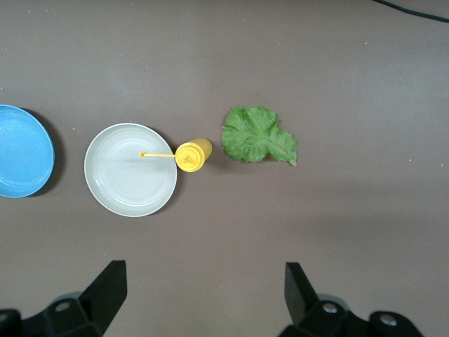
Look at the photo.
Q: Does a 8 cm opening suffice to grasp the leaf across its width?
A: No.
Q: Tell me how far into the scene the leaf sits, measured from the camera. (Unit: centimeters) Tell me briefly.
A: Looks like 54.7 cm.
